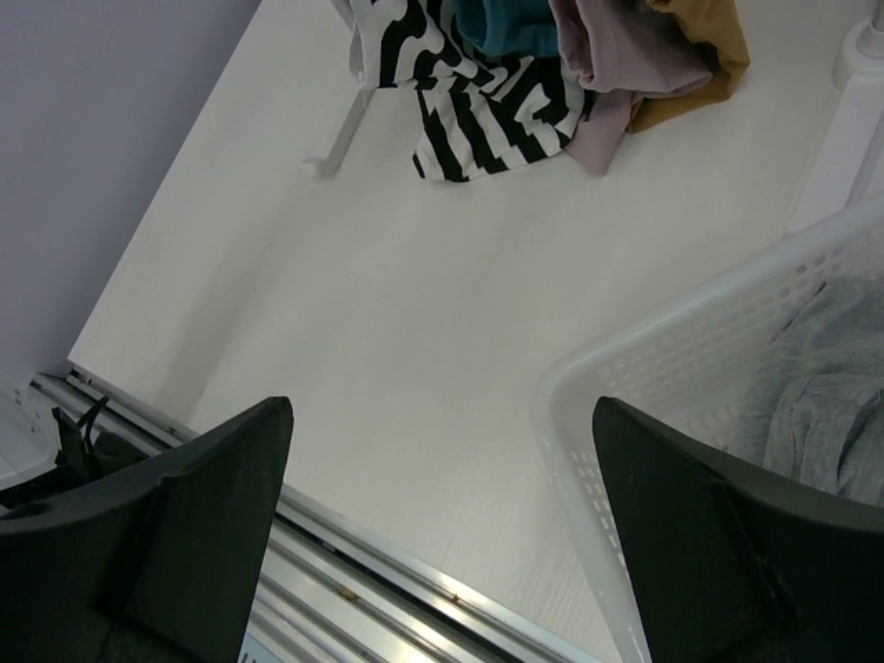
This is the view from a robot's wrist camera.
[request] How far is it, along the gripper's heading, from the fingertips to the white basket at (x=680, y=365) (cm)? Answer in a sentence.
[reply] Along the gripper's pointing direction, the white basket at (x=680, y=365) lies ahead of the fingertips by 12.7 centimetres.
[request] Along the approach vector, what's the offset from the TCP to the blue fabric at (x=502, y=28) (cm)? Answer in a sentence.
[reply] The gripper's remaining advance to be level with the blue fabric at (x=502, y=28) is 32.7 centimetres.
[request] How far must the jaws travel forward to reach the level of the pink cloth at (x=627, y=51) (cm)? Answer in a sentence.
[reply] To be level with the pink cloth at (x=627, y=51), the gripper must still advance 30.0 centimetres.
[request] do i go right to grab the pink cloth at (x=627, y=51)? (yes/no)
[reply] yes
[request] Hey, is the grey garment at (x=811, y=413) within 16 centimetres of your fingertips right now? (yes/no)
[reply] no
[request] Would you say the white basket at (x=680, y=365) is left or right of the gripper? Answer in a sentence.
[reply] Relative to my fingers, the white basket at (x=680, y=365) is on my right.
